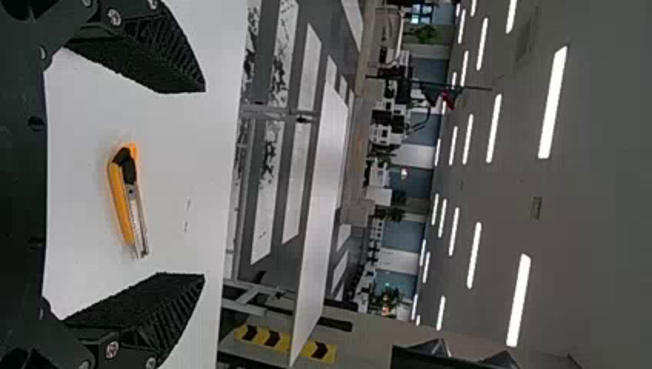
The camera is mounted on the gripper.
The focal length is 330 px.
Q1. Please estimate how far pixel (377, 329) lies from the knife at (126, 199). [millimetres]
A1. 2786mm

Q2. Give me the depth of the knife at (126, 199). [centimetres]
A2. 39.5cm

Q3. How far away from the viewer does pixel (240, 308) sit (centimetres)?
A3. 162.4cm

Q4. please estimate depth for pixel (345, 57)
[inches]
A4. 201.6in

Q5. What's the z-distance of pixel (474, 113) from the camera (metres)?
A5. 7.547m

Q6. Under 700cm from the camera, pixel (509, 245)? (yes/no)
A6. yes

